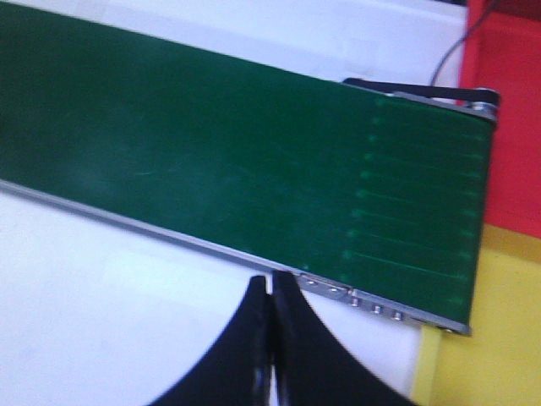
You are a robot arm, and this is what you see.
Is the claim 'the yellow tray at pixel [495, 338] is not on the left side of the photo' correct? yes
If the frame stays fixed, which way must the picture move to put the yellow tray at pixel [495, 338] in the centre, right or left? left
In an upside-down mirrored copy of this picture, flipped only top to bottom, which half holds the part of the red tray at pixel [510, 118]: right or left? right
